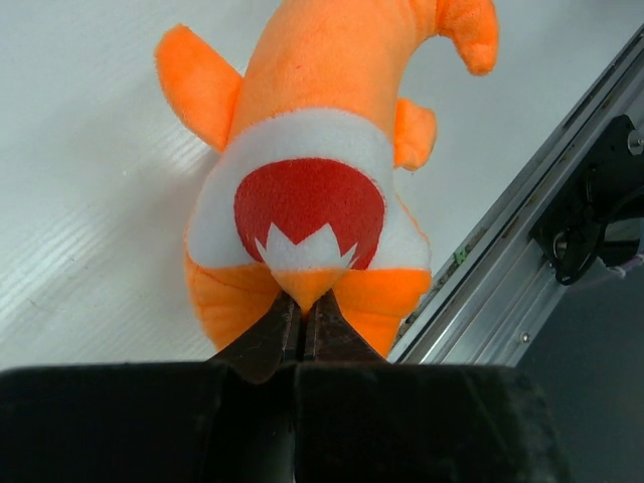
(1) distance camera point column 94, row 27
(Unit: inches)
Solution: Around 9.3 in.
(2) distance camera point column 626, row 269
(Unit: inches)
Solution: Around 17.5 in.
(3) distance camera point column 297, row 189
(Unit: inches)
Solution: Around 4.7 in.
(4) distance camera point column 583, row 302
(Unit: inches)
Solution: Around 16.5 in.
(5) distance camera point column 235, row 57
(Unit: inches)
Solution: Around 10.7 in.
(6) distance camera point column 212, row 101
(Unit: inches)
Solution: Around 5.8 in.
